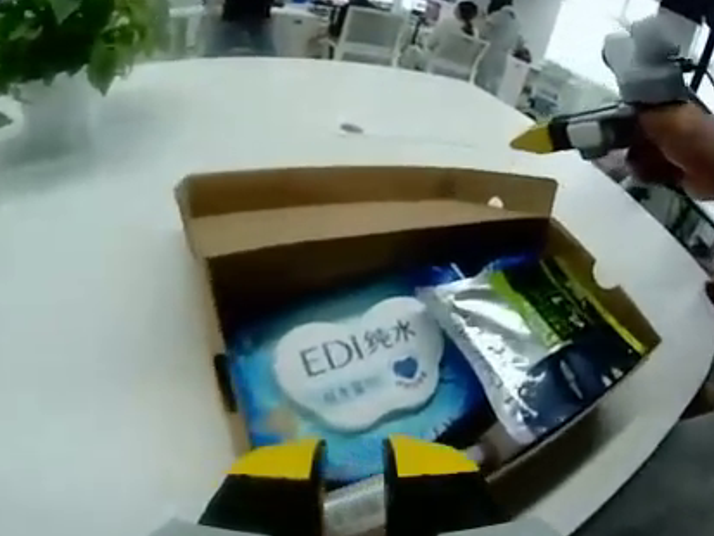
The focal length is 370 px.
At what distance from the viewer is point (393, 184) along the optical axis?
39.6 centimetres

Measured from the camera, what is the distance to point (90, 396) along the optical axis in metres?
0.19

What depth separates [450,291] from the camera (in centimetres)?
23.9

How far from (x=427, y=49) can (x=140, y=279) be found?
332.3cm

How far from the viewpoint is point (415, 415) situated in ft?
0.67

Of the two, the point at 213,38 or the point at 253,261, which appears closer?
the point at 253,261

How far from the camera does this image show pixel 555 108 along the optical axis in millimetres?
4064

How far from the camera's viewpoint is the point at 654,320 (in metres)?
0.38

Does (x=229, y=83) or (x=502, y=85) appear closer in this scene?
(x=229, y=83)

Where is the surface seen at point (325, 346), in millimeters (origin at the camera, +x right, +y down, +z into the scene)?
(-19, 48, 220)

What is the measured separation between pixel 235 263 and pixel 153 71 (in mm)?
862

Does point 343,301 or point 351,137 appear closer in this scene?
point 343,301

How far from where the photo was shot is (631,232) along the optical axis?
1.852 feet

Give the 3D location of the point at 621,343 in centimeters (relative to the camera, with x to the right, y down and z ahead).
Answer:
(20.3, 5.6, 22.2)

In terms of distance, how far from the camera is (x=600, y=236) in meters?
0.51

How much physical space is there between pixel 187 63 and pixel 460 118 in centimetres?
73.6

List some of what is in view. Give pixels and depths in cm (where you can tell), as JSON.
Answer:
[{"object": "dark green pouch", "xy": [541, 332], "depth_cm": 21.9}, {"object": "potted plant", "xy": [57, 30]}, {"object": "white table", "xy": [14, 315]}]

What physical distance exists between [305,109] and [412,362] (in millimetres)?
547
